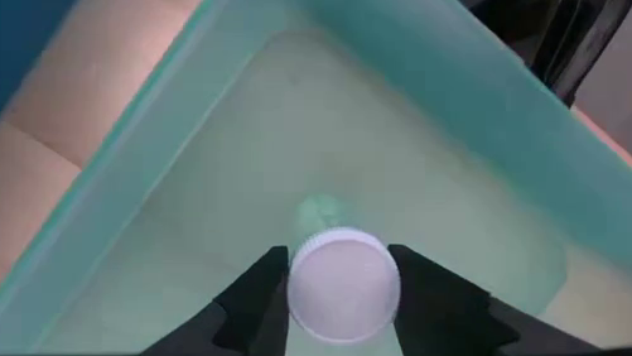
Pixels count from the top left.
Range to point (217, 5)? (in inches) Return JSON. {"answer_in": 5.5}
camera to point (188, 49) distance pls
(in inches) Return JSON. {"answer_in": 5.5}
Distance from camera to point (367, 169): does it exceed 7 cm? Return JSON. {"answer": true}
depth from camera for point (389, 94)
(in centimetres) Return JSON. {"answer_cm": 15.0}
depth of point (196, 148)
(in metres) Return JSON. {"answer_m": 0.143}
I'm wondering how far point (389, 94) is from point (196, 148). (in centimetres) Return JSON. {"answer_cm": 7.2}
